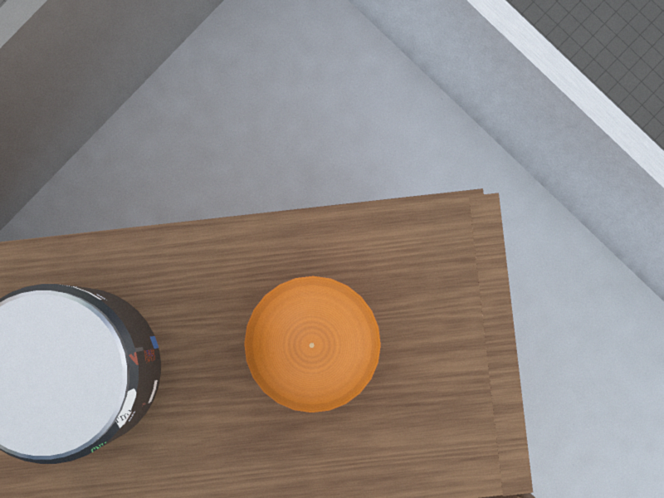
Question: From where this photo was taken, how far away is the spot at pixel (x=613, y=204)?
a: 155.8 cm
b: 219.9 cm
c: 78.3 cm
d: 110.5 cm
Answer: a

Question: Report the depth value at the jar at (x=71, y=371).
a: 49.1 cm
b: 87.3 cm
Answer: b

Question: Estimate the camera's range to the spot at pixel (x=300, y=252).
a: 102.0 cm
b: 56.8 cm
c: 31.6 cm
d: 183.2 cm
Answer: a

Question: Compared with the spot at pixel (x=10, y=391), is the spot at pixel (x=363, y=216) closer to the camera?
a: No
b: Yes
Answer: a

Question: Which is closer to the camera if you compare the spot at pixel (x=221, y=422) and the spot at pixel (x=37, y=25)?
a: the spot at pixel (x=37, y=25)
b: the spot at pixel (x=221, y=422)
Answer: b

Question: Please compute the straight-line distance between the jar at (x=71, y=371) and the spot at pixel (x=10, y=391).
a: 5.5 cm
b: 3.1 cm
Answer: b

Question: What's the distance from my viewpoint to the spot at pixel (x=440, y=184)?
a: 179.0 cm
b: 348.5 cm
Answer: a

Question: Let me check the distance from the spot at pixel (x=37, y=25) to the spot at pixel (x=613, y=204).
a: 11.4 cm
b: 54.5 cm
c: 32.3 cm
d: 19.2 cm
Answer: b

